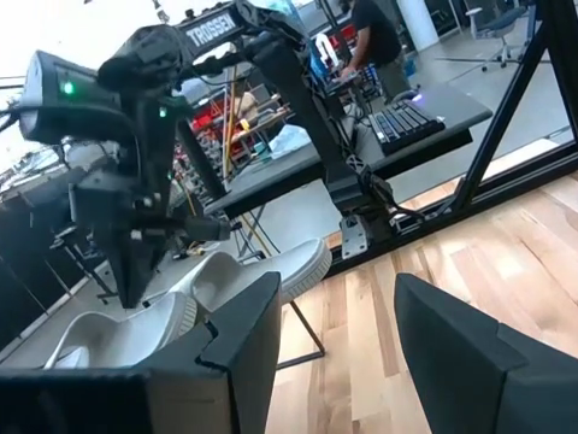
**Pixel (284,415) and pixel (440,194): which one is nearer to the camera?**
pixel (284,415)

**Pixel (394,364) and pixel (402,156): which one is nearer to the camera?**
pixel (394,364)

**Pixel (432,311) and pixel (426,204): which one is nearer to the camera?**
pixel (432,311)

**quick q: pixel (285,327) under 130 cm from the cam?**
Yes

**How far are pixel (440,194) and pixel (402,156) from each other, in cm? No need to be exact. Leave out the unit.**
20

